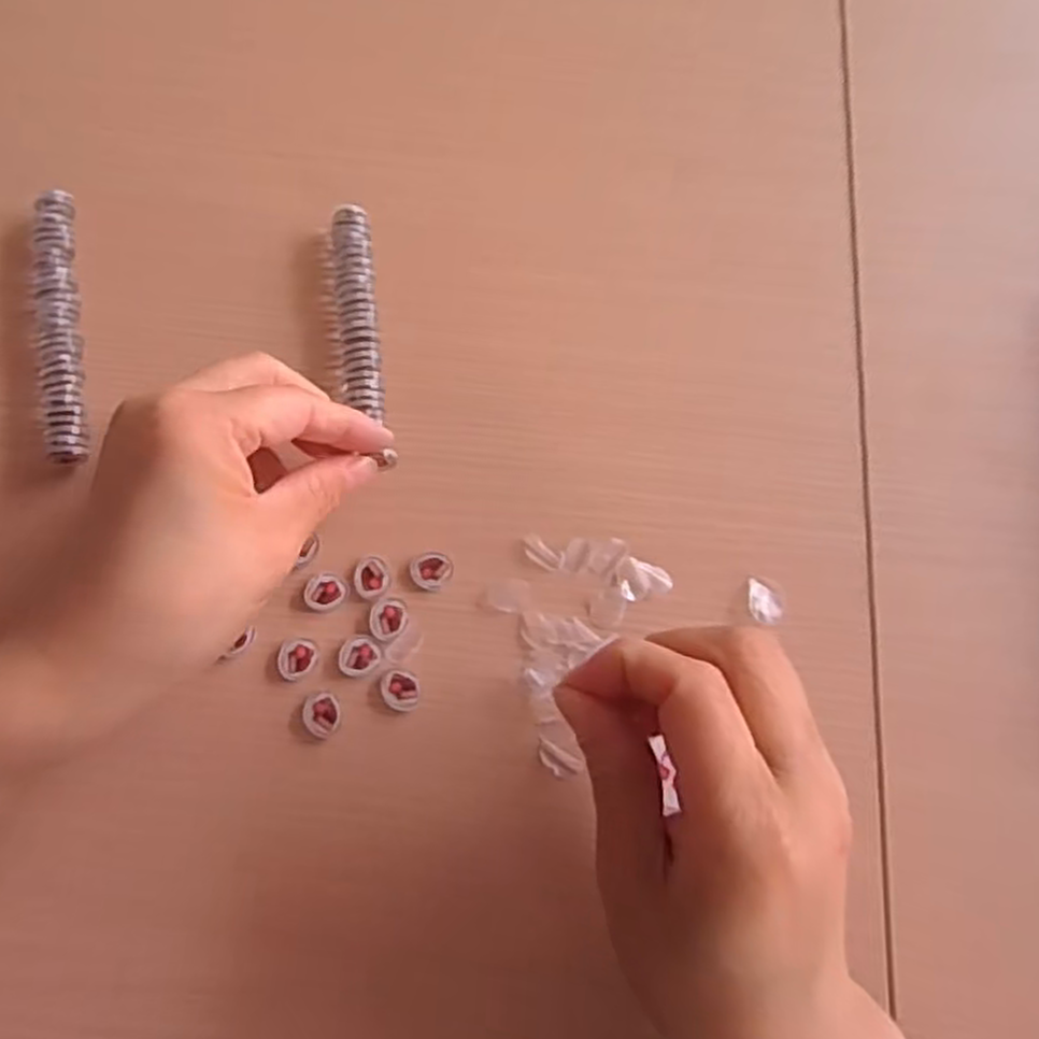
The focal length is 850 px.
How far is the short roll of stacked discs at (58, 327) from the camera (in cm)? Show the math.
Opposite edges: (47, 191), (65, 465)
Physical span: about 10.5 cm
Span in pixels = sqrt((65 - 47)^2 + (465 - 191)^2) = 275 px
Depth = focal length * physical span / span in pixels = 850 * 10.5 / 275 = 32.5 cm
